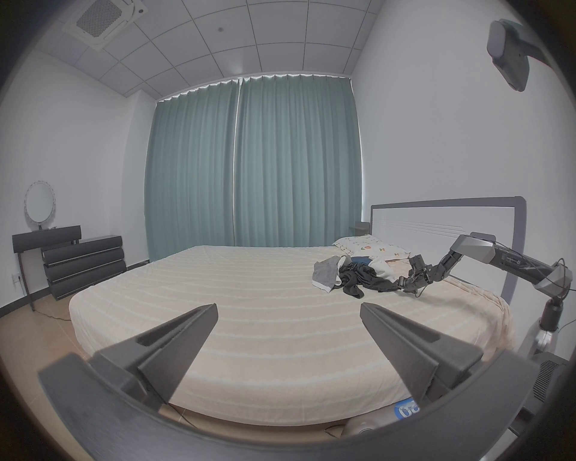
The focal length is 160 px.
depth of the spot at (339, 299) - 0.6 metres
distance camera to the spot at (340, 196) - 2.0 metres
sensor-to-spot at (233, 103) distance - 1.8 metres
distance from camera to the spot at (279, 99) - 1.8 metres
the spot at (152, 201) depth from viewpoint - 2.0 metres
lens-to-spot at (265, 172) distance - 1.9 metres
